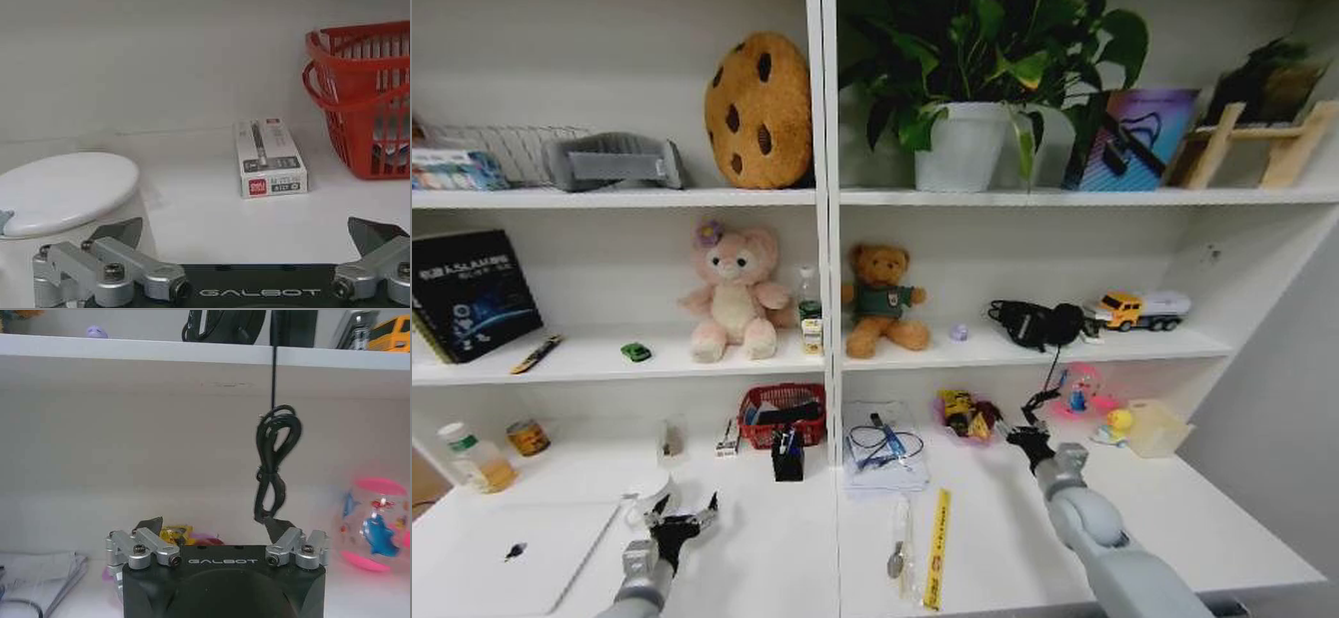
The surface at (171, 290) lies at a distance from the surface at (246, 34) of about 42.8 centimeters.
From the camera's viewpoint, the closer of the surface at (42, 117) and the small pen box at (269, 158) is the small pen box at (269, 158).
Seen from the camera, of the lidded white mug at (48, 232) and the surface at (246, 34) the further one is the surface at (246, 34).
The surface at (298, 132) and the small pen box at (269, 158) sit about 12.2 centimeters from each other.
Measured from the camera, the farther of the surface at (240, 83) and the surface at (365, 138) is the surface at (240, 83).
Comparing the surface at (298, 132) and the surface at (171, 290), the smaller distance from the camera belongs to the surface at (171, 290).
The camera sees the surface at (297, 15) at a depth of 49.3 centimeters.
